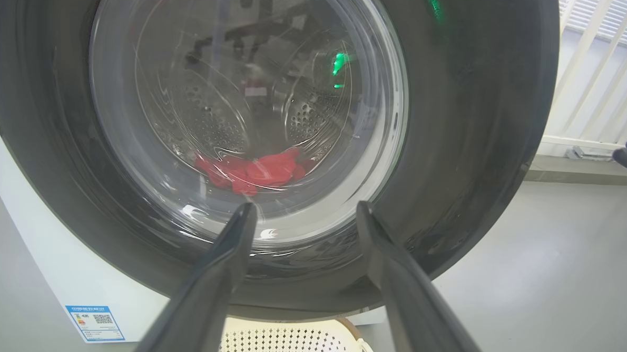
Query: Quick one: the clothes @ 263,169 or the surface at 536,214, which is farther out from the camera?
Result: the surface at 536,214
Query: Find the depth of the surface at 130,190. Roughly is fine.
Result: about 30 centimetres
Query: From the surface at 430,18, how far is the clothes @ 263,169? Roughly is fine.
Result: about 28 centimetres
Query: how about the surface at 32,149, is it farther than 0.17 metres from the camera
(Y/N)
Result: Y
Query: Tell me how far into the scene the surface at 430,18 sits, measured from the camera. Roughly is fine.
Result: about 23 centimetres
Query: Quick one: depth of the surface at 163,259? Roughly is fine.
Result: about 32 centimetres
